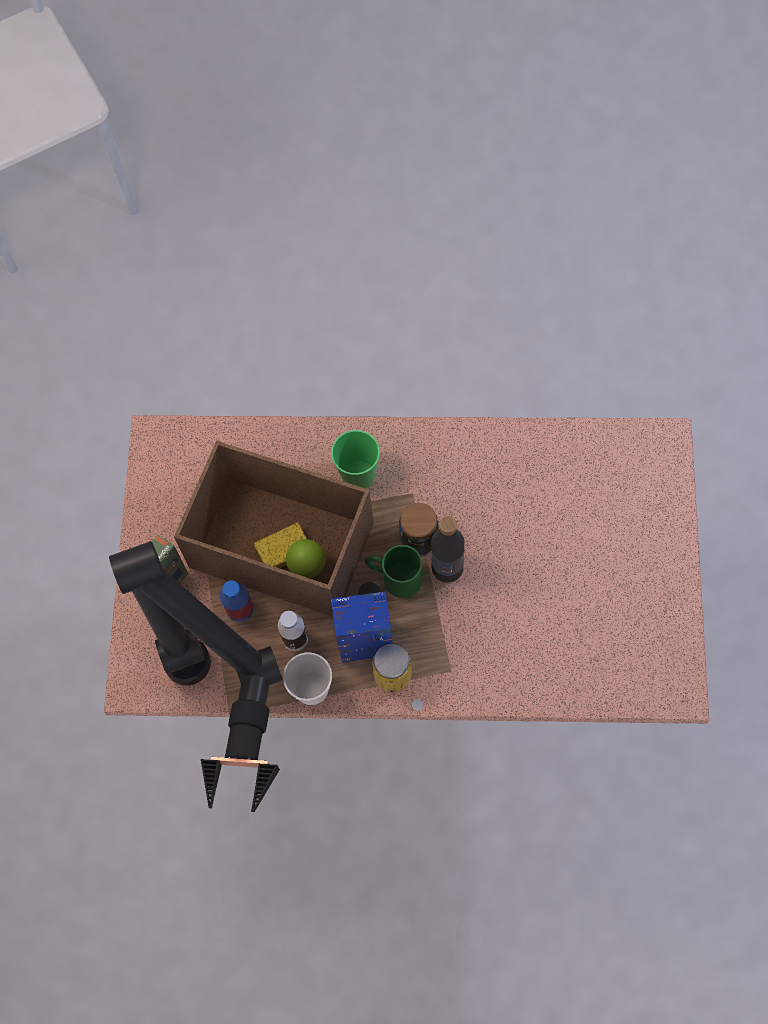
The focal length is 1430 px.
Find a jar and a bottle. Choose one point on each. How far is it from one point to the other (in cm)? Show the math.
Jar: pixel (418, 527), depth ≈ 262.9 cm
Bottle: pixel (236, 601), depth ≈ 258.8 cm
Difference in the image plane ≈ 35.6 cm
Depth difference = 262.9 - 258.8 = 4.1 cm
Total distance = √(difference in the image plane² + depth difference²) = √(35.6² + 4.1²) = 35.8 cm
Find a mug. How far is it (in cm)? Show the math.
Pixel: (399, 570)
Opposite edges: (387, 552), (418, 590)
Size in the image = √((418 - 387)² + (590 - 552)²) = 49 px
Real size ≈ 9.1 cm
Depth = focal length · real size / size in the image = 1430 · 9.1 / 49 = 265.6 cm
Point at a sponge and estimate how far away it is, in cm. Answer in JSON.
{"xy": [278, 545], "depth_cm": 269.2}
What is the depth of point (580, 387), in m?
3.854
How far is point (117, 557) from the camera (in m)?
2.279
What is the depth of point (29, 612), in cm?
368.1
